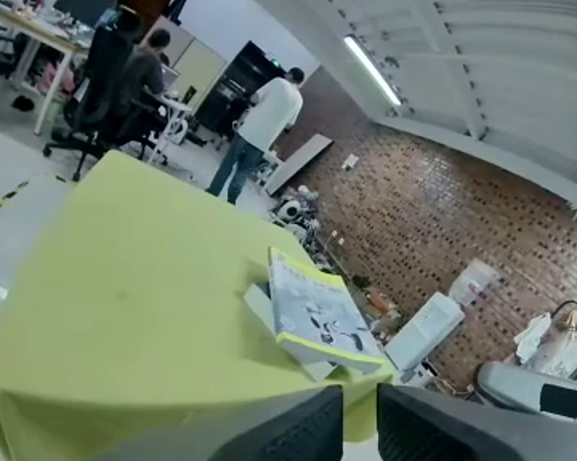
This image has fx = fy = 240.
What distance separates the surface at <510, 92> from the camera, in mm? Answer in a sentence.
The surface at <510, 92> has a depth from the camera of 1723 millimeters.
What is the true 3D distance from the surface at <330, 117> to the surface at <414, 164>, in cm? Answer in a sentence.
The real-world distance between the surface at <330, 117> and the surface at <414, 164> is approximately 308 centimeters.
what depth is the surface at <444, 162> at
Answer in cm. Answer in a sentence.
The surface at <444, 162> has a depth from the camera of 282 centimeters.
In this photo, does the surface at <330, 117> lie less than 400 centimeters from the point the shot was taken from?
No
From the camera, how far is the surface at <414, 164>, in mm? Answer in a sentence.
Seen from the camera, the surface at <414, 164> lies at a depth of 3221 millimeters.
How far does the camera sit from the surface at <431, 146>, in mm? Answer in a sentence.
Measured from the camera, the surface at <431, 146> is 3097 millimeters away.
